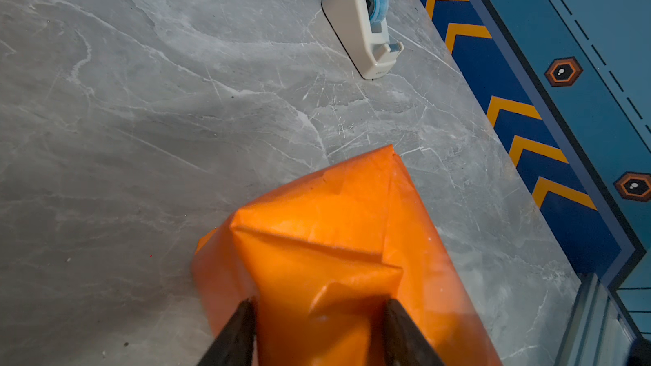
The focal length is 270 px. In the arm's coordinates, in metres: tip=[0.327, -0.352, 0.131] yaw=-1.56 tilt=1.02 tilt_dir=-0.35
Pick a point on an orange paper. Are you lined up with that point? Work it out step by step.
Orange paper: pixel (333, 245)
Where the gripper would land if lowered vertically: (316, 318)
Error right in the image ≈ -0.003 m
Error up in the image ≈ 0.020 m
Image right, in the arm's axes = (cos(yaw), sin(yaw)) = (cos(-1.56), sin(-1.56)) = (0.011, -1.000)
Image up, in the arm's axes = (-sin(yaw), cos(yaw)) = (1.000, 0.011)
Move = error right × image right + error up × image up = -0.003 × (0.011, -1.000) + 0.020 × (1.000, 0.011) = (0.020, 0.003) m
Goal = tip + move = (0.327, -0.352) + (0.020, 0.003) = (0.347, -0.349) m
Distance to move = √(0.020² + 0.003²) = 0.02022 m
Lined up (within 0.02 m)? 0.02022 ≥ 0.02, so no
